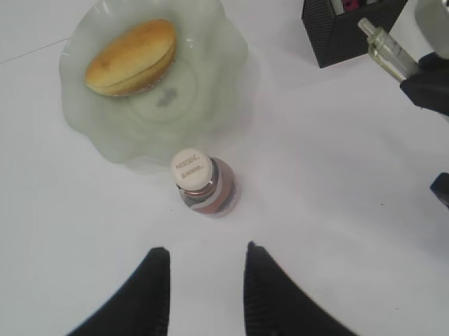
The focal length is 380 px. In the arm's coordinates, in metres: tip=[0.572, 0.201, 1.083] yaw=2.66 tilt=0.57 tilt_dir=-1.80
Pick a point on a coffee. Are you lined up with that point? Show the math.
Coffee: at (205, 184)
Going straight down, the gripper lands at: (247, 252)
Error right in the image ≈ -0.026 m
Error up in the image ≈ 0.054 m
Image right, in the arm's axes = (cos(yaw), sin(yaw)) = (cos(2.66), sin(2.66)) = (-0.886, 0.463)
Image up, in the arm's axes = (-sin(yaw), cos(yaw)) = (-0.463, -0.886)
Move = error right × image right + error up × image up = -0.026 × (-0.886, 0.463) + 0.054 × (-0.463, -0.886) = (-0.002, -0.060) m
Goal = tip + move = (0.572, 0.201) + (-0.002, -0.060) = (0.570, 0.141) m
Distance to move = √((-0.002)² + (-0.060)²) = 0.060 m
Lined up (within 0.02 m)? 0.060 ≥ 0.02, so no
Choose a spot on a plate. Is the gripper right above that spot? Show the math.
Plate: at (107, 117)
Going straight down, the gripper lands at: (247, 252)
Error right in the image ≈ -0.168 m
Error up in the image ≈ 0.159 m
Image right, in the arm's axes = (cos(yaw), sin(yaw)) = (cos(2.66), sin(2.66)) = (-0.886, 0.463)
Image up, in the arm's axes = (-sin(yaw), cos(yaw)) = (-0.463, -0.886)
Move = error right × image right + error up × image up = -0.168 × (-0.886, 0.463) + 0.159 × (-0.463, -0.886) = (0.075, -0.219) m
Goal = tip + move = (0.572, 0.201) + (0.075, -0.219) = (0.647, -0.018) m
Distance to move = √(0.075² + (-0.219)²) = 0.231 m
Lined up (within 0.02 m)? 0.231 ≥ 0.02, so no
